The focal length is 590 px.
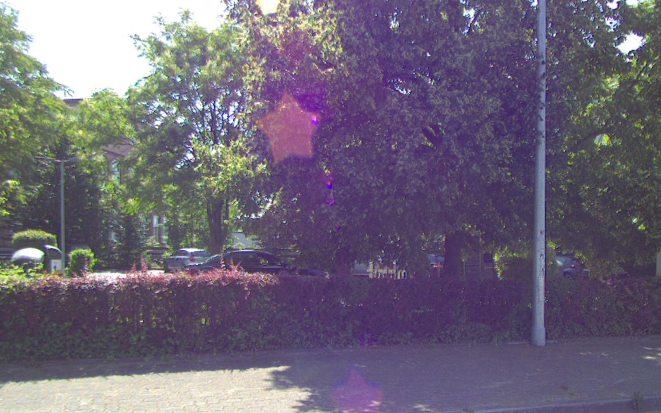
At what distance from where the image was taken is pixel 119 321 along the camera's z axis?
724 cm

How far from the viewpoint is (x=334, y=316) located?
839cm

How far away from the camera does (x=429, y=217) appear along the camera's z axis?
9.57 metres

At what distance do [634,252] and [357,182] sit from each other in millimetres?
6454

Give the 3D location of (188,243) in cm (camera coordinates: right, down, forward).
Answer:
(-895, 226, 3742)

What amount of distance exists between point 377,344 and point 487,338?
1916 millimetres

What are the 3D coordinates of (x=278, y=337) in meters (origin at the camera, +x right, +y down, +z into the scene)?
(-0.71, 1.70, 7.89)

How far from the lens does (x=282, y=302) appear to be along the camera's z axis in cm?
794

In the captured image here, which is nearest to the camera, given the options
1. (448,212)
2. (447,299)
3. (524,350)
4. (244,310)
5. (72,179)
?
(244,310)

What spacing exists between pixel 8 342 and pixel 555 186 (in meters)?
9.91

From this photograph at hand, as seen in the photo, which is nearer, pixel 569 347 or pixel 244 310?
pixel 244 310

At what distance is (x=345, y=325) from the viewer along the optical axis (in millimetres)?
8206

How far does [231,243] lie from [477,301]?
35.1 metres

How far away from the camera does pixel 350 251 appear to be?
11591 millimetres

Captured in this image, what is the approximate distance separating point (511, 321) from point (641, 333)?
283 centimetres

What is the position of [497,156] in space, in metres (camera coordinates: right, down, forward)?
(2.58, -0.74, 9.10)

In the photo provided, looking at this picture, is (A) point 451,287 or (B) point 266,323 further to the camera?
(A) point 451,287

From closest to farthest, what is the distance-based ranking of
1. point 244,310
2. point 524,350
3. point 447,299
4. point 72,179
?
point 244,310, point 524,350, point 447,299, point 72,179

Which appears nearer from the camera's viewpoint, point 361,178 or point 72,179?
point 361,178

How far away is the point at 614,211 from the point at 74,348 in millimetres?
9201

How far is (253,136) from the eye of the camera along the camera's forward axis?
10174 millimetres

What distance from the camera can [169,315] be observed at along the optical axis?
24.3 ft

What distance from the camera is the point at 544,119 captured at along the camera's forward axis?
35.2ft
